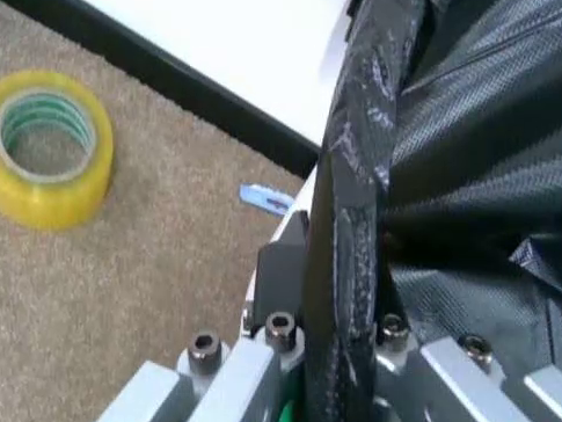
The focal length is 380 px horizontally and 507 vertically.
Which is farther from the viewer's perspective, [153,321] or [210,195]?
[210,195]

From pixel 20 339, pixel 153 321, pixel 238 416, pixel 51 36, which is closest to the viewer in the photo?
pixel 238 416

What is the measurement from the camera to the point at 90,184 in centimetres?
37.6

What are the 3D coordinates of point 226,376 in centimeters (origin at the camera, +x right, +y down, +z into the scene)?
(-1.1, 2.6, 7.6)

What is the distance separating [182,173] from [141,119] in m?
0.07

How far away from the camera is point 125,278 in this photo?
393 millimetres

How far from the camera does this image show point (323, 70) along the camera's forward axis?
0.45m

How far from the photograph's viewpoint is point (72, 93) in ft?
1.31

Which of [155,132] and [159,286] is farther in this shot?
[155,132]

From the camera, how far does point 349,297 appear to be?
0.09 meters

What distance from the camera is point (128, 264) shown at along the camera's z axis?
1.311ft

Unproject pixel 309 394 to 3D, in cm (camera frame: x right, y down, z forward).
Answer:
(0.7, 3.3, 8.7)

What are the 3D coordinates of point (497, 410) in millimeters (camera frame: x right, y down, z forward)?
(39, 27, 67)

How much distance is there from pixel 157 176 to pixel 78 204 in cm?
9.9

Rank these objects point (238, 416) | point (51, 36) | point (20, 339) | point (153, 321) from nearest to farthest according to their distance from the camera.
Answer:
1. point (238, 416)
2. point (20, 339)
3. point (153, 321)
4. point (51, 36)

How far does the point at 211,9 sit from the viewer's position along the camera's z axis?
417mm

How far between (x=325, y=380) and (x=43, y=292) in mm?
358

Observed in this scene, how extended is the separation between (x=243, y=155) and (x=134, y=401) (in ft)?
1.50

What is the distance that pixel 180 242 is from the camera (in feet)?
1.43

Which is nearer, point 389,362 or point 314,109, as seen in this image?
point 389,362

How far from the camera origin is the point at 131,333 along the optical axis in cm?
37.6

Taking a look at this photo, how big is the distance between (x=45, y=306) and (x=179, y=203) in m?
0.16

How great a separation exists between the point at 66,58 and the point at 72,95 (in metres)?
0.08
